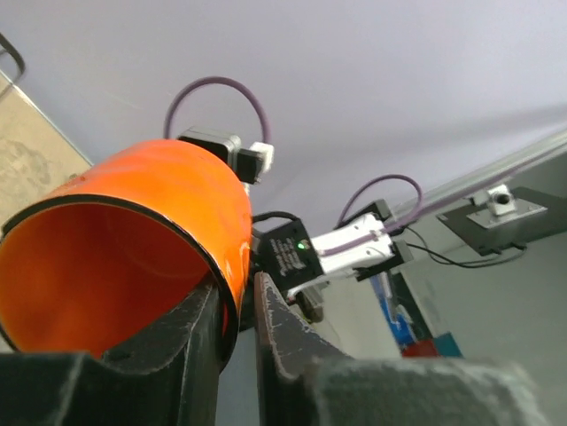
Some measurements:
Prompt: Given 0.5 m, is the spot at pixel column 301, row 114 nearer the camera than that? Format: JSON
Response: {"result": false}

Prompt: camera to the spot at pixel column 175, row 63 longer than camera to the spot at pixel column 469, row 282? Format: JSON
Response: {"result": false}

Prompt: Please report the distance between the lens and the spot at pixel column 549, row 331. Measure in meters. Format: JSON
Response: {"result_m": 2.609}

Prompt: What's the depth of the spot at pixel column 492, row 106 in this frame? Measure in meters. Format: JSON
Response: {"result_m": 0.735}

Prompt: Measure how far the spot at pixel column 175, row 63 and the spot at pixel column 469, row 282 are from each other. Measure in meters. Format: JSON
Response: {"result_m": 2.902}

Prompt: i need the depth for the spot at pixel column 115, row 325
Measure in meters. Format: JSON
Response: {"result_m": 0.157}

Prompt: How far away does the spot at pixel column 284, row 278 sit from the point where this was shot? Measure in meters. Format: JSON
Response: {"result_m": 0.326}

